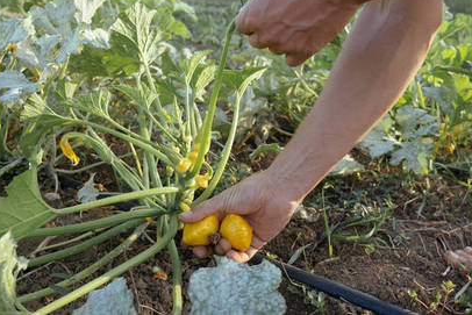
Q1. How far into the scene is the yellow squash at <200, 231>, counting from the camera, in centimetres? Roughly is fine. Leave out the unit.
A1. 115

Q2. What distance is the thick plant stem at <213, 104> from the camera at, in centimetres? Roughly is fine. Leave out the unit.
A2. 110

Q3. What is the Euclidean distance between the yellow squash at <200, 231> and the thick plant stem at <213, 104>, in centimetres? Roughly is fine. Leave out the unit.
A3. 18

Q4. Which is farther from the spot the photo was taken from, point <41, 248> or point <414, 162>?
A4. point <414, 162>

Q5. what is distance of point <433, 240> to the camera
Answer in centimetres. Roughly is fine. Leave out the unit.
A5. 131

